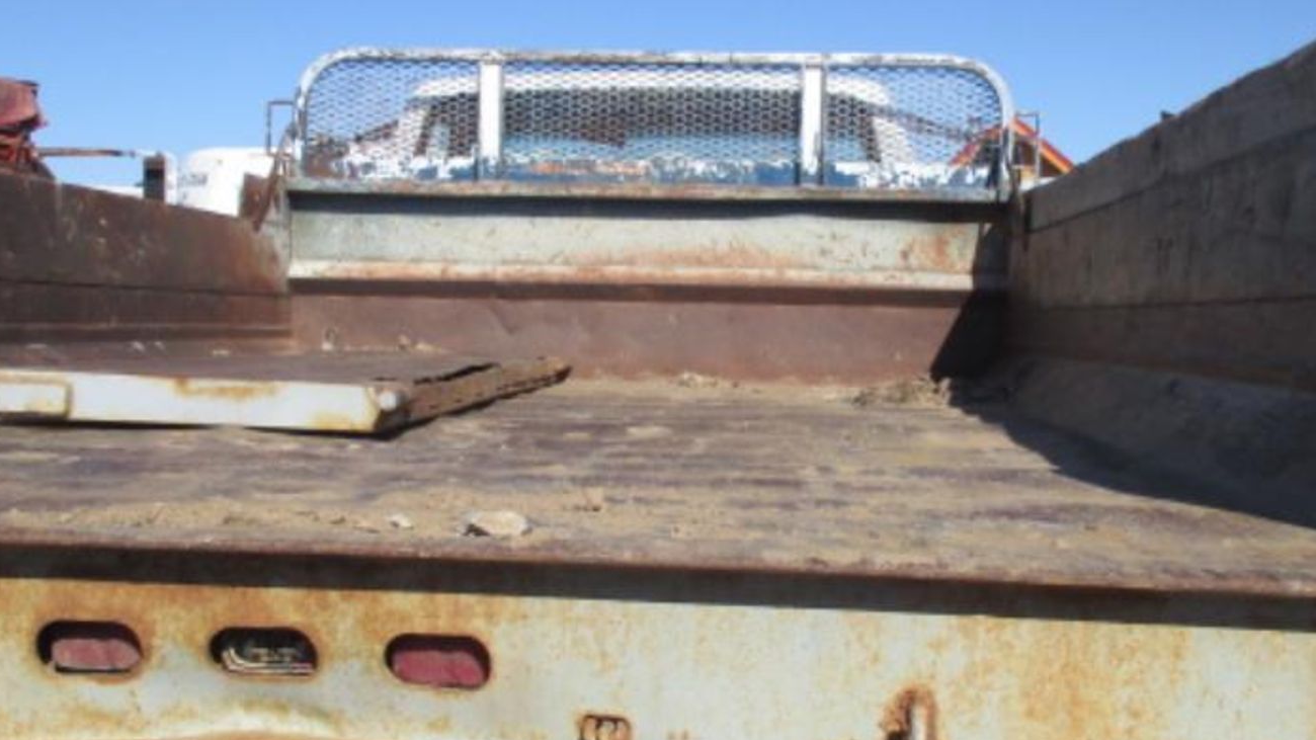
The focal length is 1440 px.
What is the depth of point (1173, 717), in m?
1.58
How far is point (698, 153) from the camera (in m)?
4.31
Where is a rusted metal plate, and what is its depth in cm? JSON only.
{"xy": [646, 241], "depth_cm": 419.1}
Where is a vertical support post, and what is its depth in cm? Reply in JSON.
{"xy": [811, 121], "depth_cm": 424.6}
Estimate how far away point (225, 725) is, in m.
1.67
